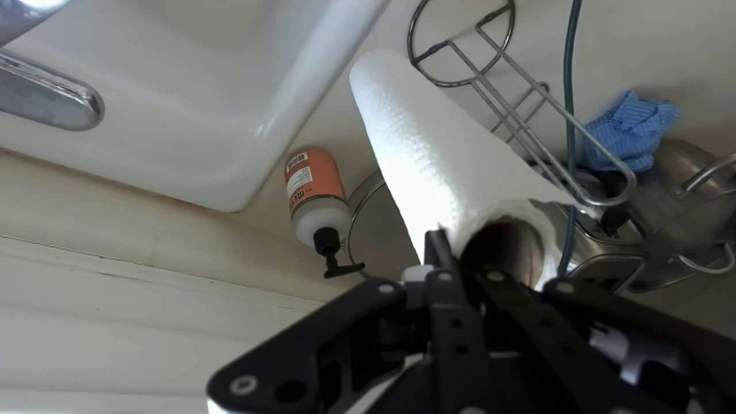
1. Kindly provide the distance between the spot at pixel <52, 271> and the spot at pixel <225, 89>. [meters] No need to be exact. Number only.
0.25
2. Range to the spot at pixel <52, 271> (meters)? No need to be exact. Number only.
0.41
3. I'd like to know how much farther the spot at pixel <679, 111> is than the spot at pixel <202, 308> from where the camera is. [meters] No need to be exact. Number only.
0.10
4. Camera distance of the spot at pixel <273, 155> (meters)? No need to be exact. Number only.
0.50
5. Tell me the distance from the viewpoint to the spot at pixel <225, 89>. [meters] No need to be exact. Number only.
0.45
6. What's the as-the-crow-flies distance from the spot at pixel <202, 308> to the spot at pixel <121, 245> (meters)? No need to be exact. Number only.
0.11
